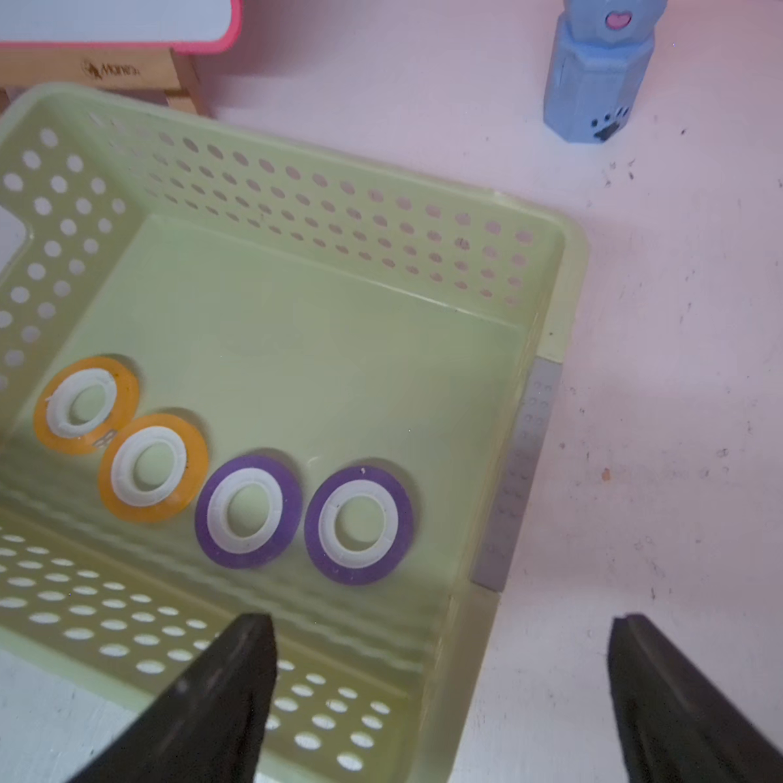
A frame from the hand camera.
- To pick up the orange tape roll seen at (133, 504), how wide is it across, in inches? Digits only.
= 2.2
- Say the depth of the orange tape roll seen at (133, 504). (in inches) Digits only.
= 9.0
